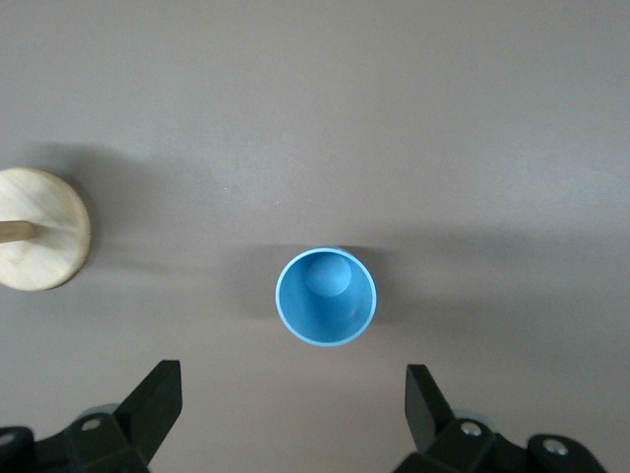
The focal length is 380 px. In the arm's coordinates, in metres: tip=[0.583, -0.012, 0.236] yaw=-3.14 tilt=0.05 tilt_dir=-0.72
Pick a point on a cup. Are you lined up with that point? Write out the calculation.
Cup: pixel (325, 290)
Going straight down, the gripper lands at: (317, 287)
Error right in the picture ≈ 0.008 m
Error up in the picture ≈ -0.003 m
Picture right, in the arm's axes = (cos(yaw), sin(yaw)) = (cos(-3.14), sin(-3.14)) = (-1.000, -0.002)
Picture up, in the arm's axes = (-sin(yaw), cos(yaw)) = (0.002, -1.000)
Move = error right × picture right + error up × picture up = 0.008 × (-1.000, -0.002) + (-0.003) × (0.002, -1.000) = (-0.008, 0.003) m
Goal = tip + move = (0.583, -0.012) + (-0.008, 0.003) = (0.575, -0.009) m
Length of the move = √((-0.008)² + 0.003²) = 0.009 m
Lined up (within 0.02 m)? 0.009 < 0.02, so yes
